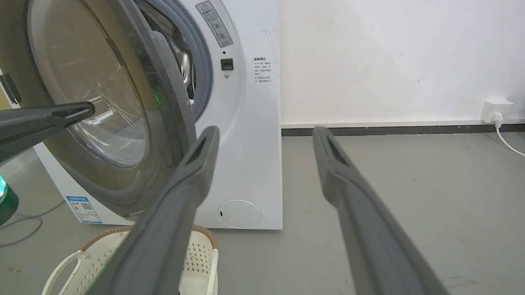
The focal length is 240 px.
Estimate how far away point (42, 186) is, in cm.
88.2
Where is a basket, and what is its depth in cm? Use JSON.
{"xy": [199, 275], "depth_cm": 53.6}
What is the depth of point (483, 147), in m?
0.90
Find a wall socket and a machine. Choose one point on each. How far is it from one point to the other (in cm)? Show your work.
Wall socket: pixel (496, 104), depth ≈ 90.9 cm
Machine: pixel (133, 31), depth ≈ 20.4 cm
Gap across the image ≈ 105.7 cm
Depth gap = 90.9 − 20.4 = 70.5 cm
Straight-line distance = √(gap across the image² + depth gap²) = √(105.7² + 70.5²) = 127.1 cm
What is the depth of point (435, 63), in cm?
87.9
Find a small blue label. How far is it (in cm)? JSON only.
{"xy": [80, 202], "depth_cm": 63.2}
